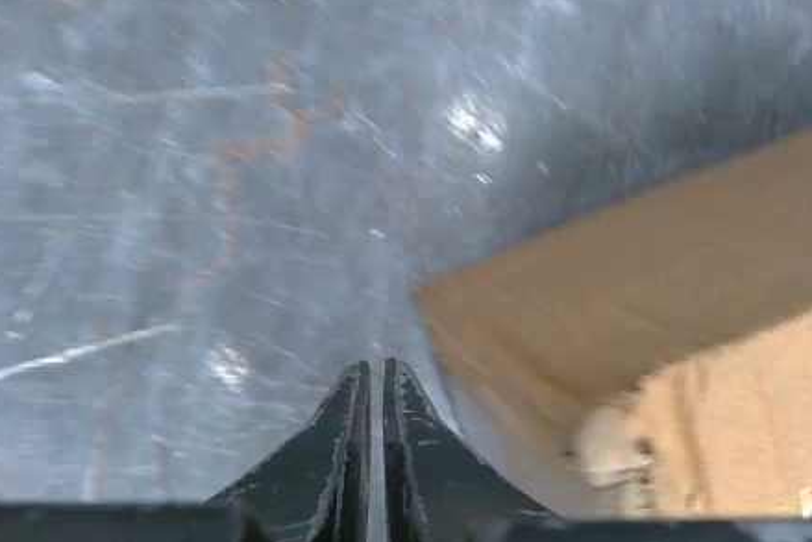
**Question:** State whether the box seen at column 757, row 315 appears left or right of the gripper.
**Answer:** Right

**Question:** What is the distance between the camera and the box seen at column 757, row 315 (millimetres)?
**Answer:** 130 millimeters

